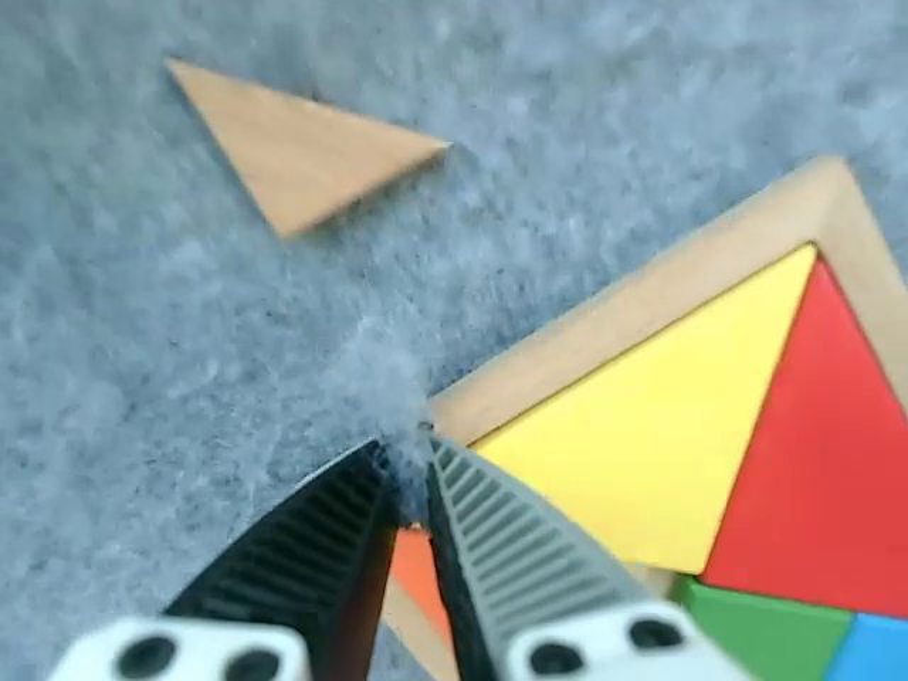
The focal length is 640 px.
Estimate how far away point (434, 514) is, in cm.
10.9
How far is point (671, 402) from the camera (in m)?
0.116
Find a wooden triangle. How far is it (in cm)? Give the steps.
Pixel: (305, 151)
Edges: (271, 224), (308, 99)
Size in the image = sqrt((308 - 271)**2 + (224 - 99)**2) = 130 px
Physical size ~ 2.3 cm
Depth = focal length * physical size / size in the image = 640 * 2.3 / 130 = 11.3 cm
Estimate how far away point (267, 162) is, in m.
0.111
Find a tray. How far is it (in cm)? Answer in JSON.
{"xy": [639, 305], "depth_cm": 11.0}
